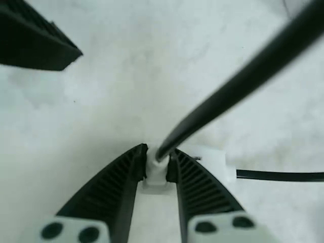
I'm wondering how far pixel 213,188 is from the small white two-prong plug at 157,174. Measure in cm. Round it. approximately 4cm
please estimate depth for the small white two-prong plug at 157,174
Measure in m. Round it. approximately 0.13m
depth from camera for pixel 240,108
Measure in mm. approximately 148mm
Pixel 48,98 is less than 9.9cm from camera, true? nope
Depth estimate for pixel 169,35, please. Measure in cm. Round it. approximately 16cm
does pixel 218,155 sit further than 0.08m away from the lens yep
